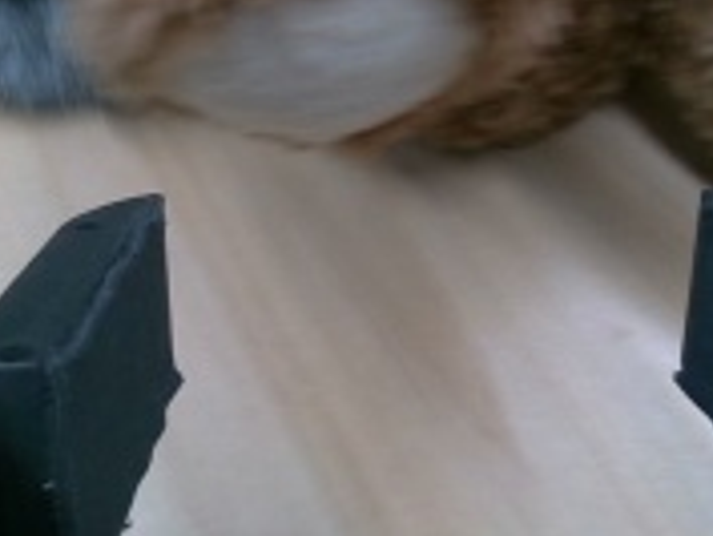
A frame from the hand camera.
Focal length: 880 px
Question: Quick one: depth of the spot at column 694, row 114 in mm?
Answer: 221 millimetres or so.

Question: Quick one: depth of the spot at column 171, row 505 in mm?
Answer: 183 millimetres or so.

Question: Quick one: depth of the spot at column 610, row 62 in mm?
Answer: 227 millimetres or so.

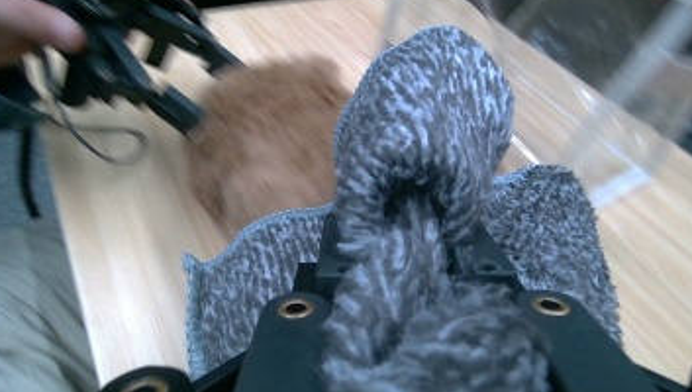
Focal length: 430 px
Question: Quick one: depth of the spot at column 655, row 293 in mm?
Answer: 337 millimetres or so.

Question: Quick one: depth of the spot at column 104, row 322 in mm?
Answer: 272 millimetres or so.

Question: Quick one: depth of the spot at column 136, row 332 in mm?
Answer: 270 millimetres or so.

